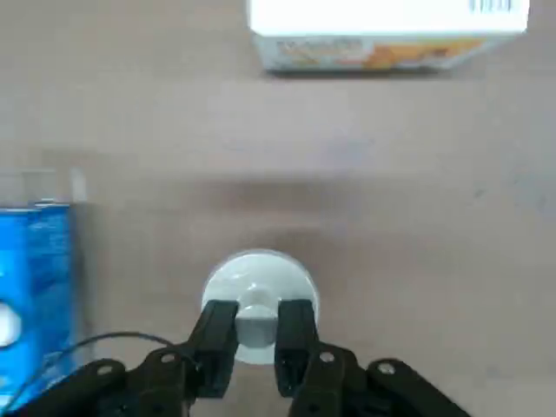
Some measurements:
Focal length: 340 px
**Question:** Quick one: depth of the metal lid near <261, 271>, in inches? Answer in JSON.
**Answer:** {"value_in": 5.9}

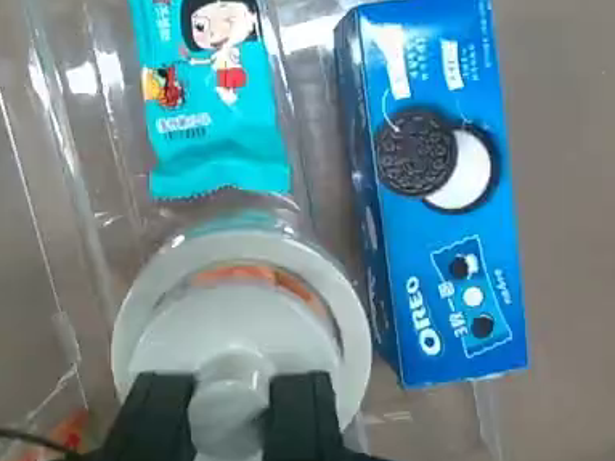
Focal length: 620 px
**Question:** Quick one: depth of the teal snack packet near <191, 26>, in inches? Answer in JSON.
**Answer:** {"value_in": 8.5}

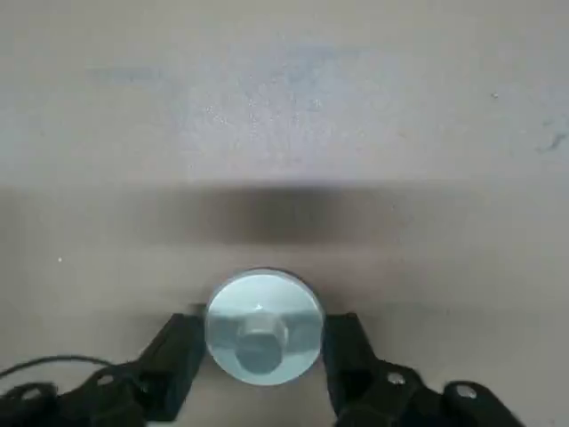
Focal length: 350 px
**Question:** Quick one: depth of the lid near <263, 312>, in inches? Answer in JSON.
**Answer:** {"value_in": 6.6}

